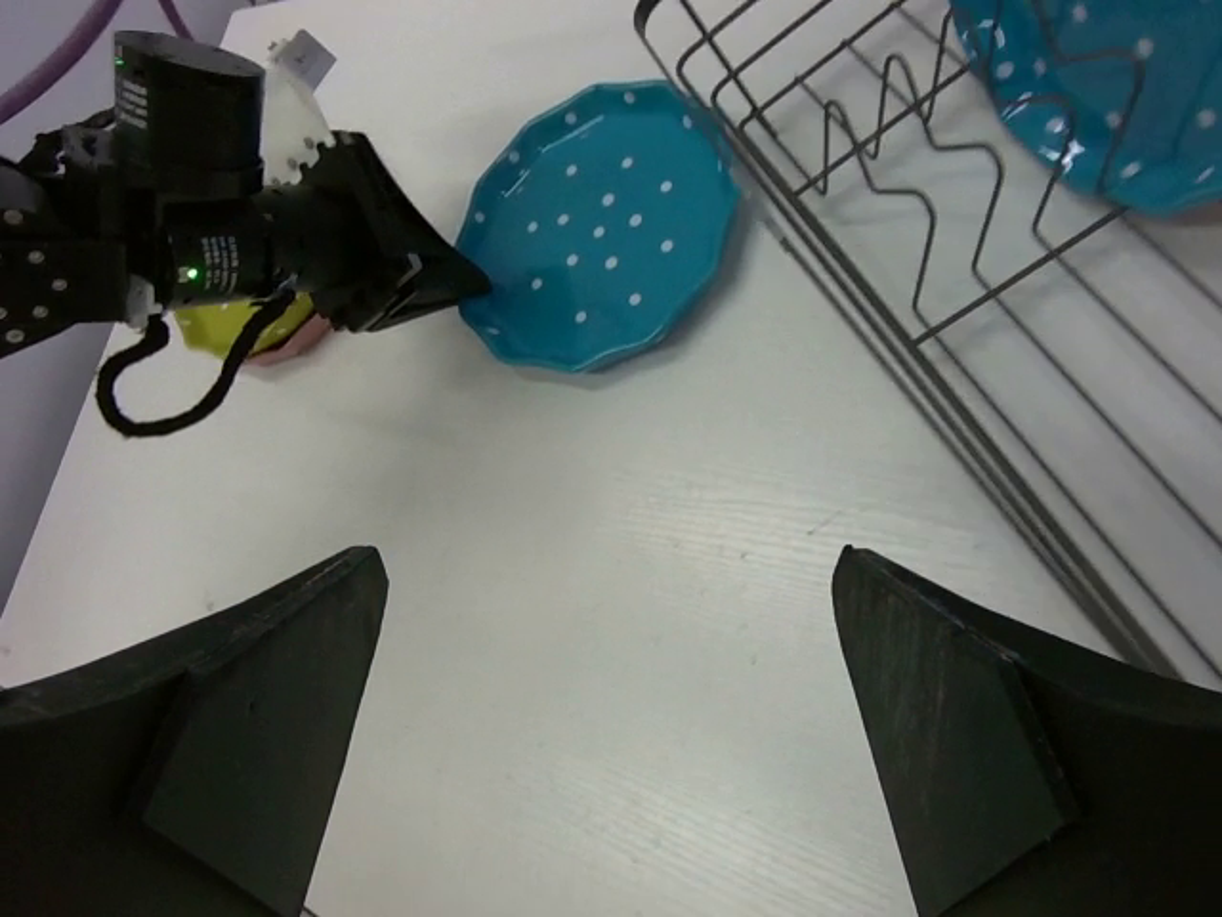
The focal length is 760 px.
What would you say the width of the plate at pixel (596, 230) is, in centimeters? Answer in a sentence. The width across the plate at pixel (596, 230) works out to 18.7 centimeters.
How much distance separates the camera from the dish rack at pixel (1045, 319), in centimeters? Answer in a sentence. From the lens, the dish rack at pixel (1045, 319) is about 34.1 centimeters away.
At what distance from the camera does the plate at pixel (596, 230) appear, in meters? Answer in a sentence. The camera is separated from the plate at pixel (596, 230) by 0.467 meters.
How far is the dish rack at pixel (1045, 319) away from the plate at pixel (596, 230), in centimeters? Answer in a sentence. As the crow flies, the dish rack at pixel (1045, 319) to the plate at pixel (596, 230) is 25.4 centimeters.
